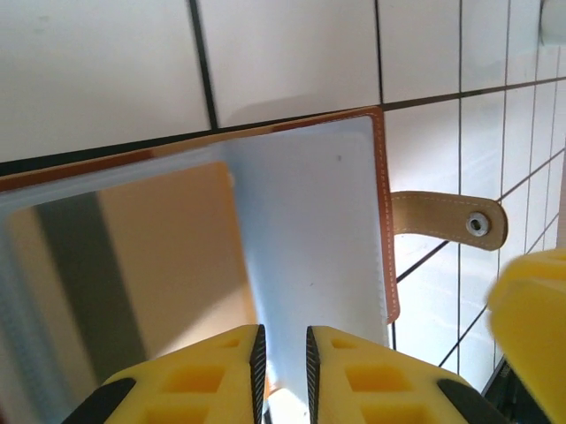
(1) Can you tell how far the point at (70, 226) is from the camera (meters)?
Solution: 0.076 meters
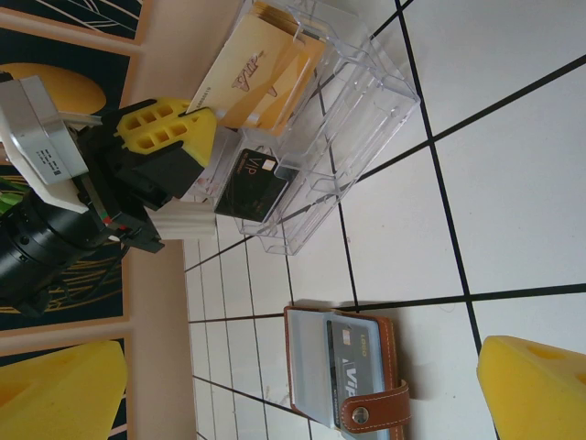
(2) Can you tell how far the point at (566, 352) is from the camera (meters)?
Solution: 0.078 meters
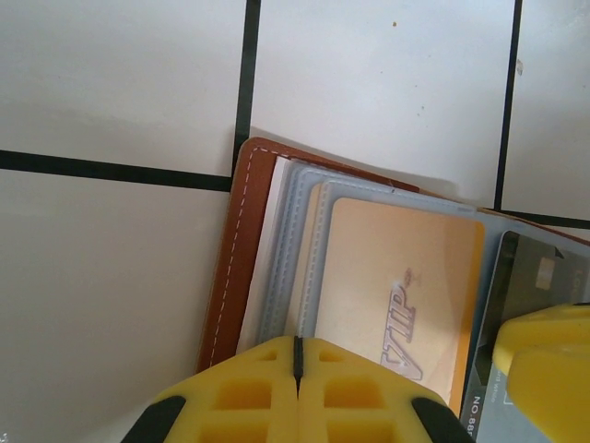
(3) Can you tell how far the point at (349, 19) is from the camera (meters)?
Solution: 0.106 meters
